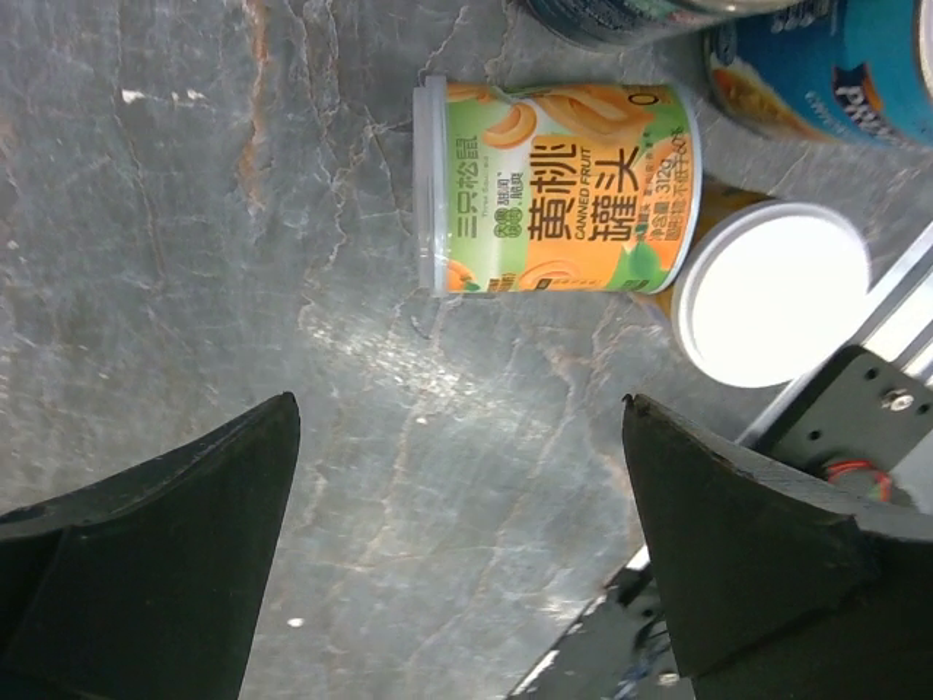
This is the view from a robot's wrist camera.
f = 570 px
Q1. How far does the white lid near column 773, row 288 sit to either side of the jaws?
A1. Taken left-right from the claw, the white lid near column 773, row 288 is located 104 mm right.

Q2. Say whether the arm needs to shift left or right to align with the can near column 561, row 188.
A2. Relative to my fingers, the can near column 561, row 188 is on my right.

Q3. Project the fingertip-to-can near column 561, row 188 vector onto the approach axis: how long is it?
A3. The approach-axis offset between the TCP and the can near column 561, row 188 is 66 mm.

Q4. Along the gripper's axis, how far is the white lid near column 773, row 288 ahead of the jaws?
A4. The remaining forward travel before the fingers are even with the white lid near column 773, row 288 is 54 mm.

